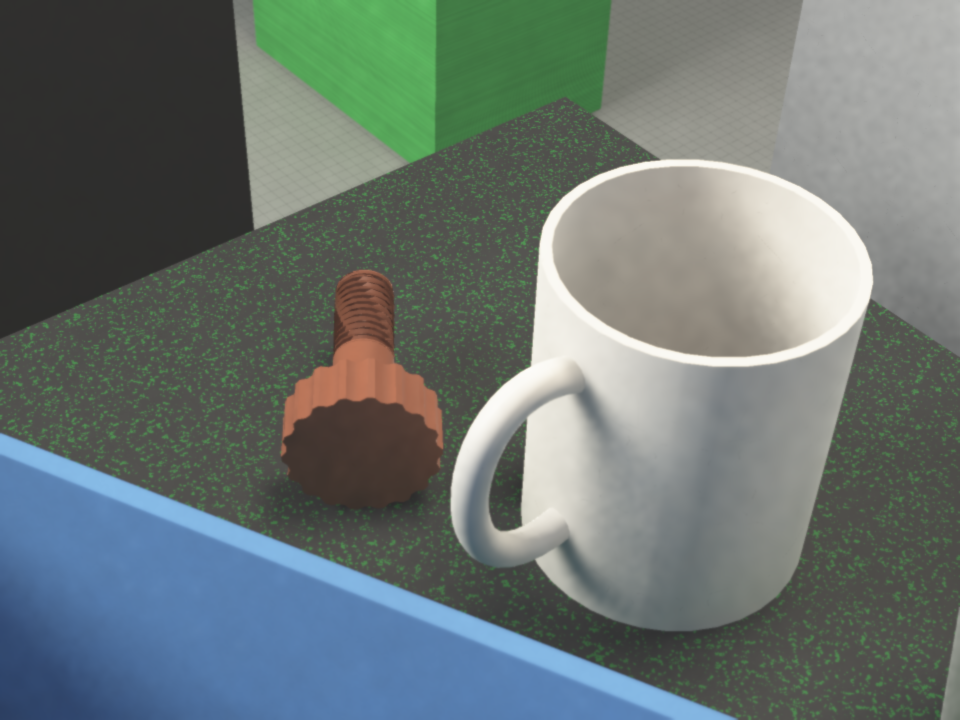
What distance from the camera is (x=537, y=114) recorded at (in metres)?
0.620

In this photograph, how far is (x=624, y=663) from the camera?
0.414m

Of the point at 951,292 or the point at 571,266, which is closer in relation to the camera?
the point at 571,266

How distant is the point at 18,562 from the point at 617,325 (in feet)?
0.649

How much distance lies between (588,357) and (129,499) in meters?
0.126

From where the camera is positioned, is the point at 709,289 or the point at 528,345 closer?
the point at 709,289

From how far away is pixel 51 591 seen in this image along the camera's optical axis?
12.98 inches

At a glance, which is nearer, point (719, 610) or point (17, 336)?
point (719, 610)

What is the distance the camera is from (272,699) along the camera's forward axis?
0.317 meters

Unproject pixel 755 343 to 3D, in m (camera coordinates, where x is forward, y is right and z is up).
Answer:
(0.447, 0.083, 0.005)

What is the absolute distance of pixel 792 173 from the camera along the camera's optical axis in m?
0.784

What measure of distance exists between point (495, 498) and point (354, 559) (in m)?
0.049

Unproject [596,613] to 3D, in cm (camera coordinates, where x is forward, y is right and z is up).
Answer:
(42.7, 3.4, -7.3)

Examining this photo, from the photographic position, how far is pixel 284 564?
0.929ft

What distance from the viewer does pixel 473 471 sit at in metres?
0.371

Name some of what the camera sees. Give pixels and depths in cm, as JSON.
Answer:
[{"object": "bolt", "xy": [362, 410], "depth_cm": 42.5}]

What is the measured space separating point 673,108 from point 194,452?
1.672 metres

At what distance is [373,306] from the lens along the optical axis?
47.6 cm
